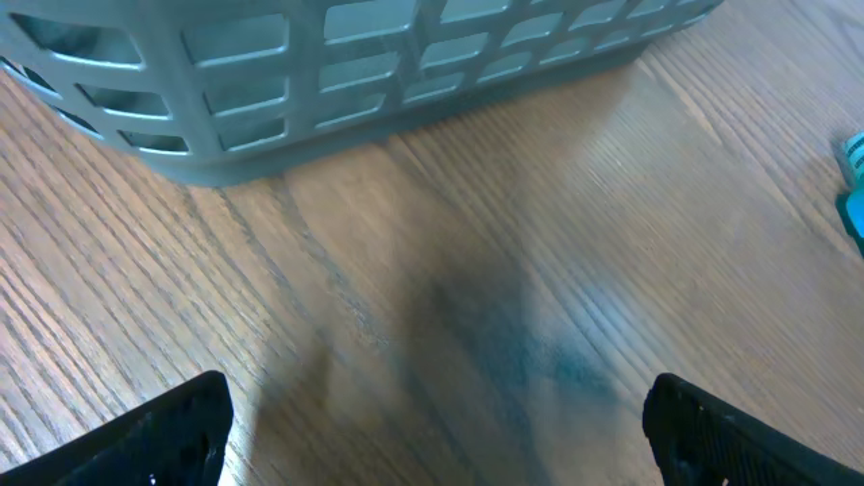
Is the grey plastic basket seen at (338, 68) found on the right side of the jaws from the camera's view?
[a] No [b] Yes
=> a
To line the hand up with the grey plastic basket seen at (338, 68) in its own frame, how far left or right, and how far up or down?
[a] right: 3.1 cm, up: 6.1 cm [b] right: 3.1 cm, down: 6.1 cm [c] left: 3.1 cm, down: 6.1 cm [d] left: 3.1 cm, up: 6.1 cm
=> d
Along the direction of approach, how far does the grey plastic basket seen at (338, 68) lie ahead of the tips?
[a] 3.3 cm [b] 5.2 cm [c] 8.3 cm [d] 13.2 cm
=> c
